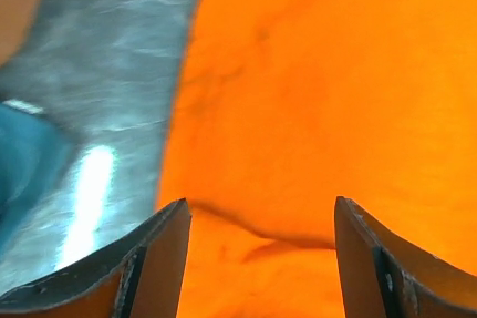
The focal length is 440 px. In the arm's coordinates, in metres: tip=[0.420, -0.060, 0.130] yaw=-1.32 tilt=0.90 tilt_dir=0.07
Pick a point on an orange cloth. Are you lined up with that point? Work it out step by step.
Orange cloth: pixel (375, 62)
Going straight down, the gripper lands at: (221, 187)
Gap right in the picture ≈ 0.100 m
Gap up in the picture ≈ 0.079 m
Picture right, in the arm's axes = (cos(yaw), sin(yaw)) = (cos(-1.32), sin(-1.32)) = (0.248, -0.969)
Picture up, in the arm's axes = (-sin(yaw), cos(yaw)) = (0.969, 0.248)
Move = gap right × picture right + gap up × picture up = 0.100 × (0.248, -0.969) + 0.079 × (0.969, 0.248) = (0.101, -0.077) m
Target = tip + move = (0.420, -0.060) + (0.101, -0.077) = (0.521, -0.137) m
Distance to move = √(0.101² + (-0.077)²) = 0.127 m
Lined up (within 0.02 m)? 0.127 ≥ 0.02, so no
